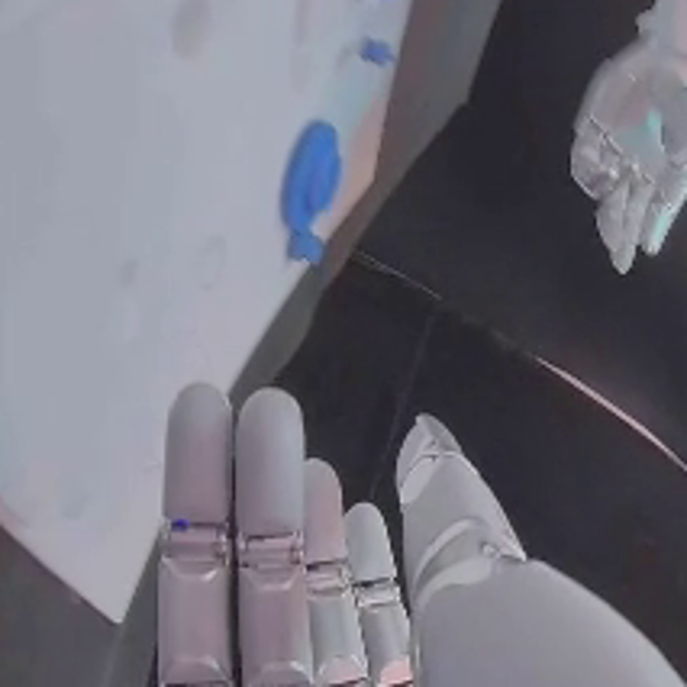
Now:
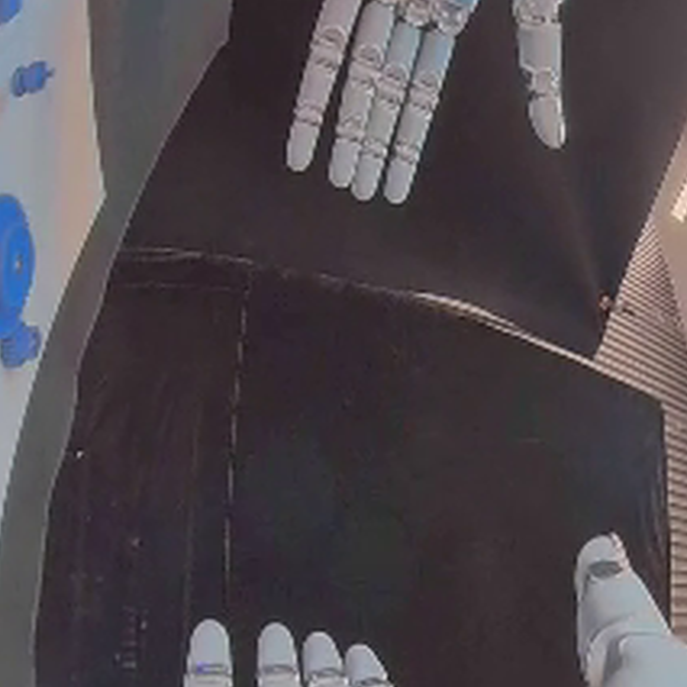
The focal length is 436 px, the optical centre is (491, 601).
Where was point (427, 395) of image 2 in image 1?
[565, 468]
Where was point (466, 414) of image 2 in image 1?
[595, 498]
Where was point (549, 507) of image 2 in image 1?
[652, 610]
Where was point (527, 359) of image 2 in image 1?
[658, 469]
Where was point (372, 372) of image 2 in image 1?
[521, 430]
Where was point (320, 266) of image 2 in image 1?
[495, 322]
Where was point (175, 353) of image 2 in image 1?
[357, 344]
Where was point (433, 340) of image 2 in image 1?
[579, 422]
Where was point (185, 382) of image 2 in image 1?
[360, 372]
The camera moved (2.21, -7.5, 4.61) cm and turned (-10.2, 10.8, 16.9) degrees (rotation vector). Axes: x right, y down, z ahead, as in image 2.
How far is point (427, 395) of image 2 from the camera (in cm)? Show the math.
Match in image 1: (565, 468)
Lens distortion: too large to triangulate
Estimated depth ≈ 84.6 cm
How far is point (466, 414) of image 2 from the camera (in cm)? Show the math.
Match in image 1: (595, 498)
Lens distortion: too large to triangulate
Estimated depth ≈ 88.8 cm
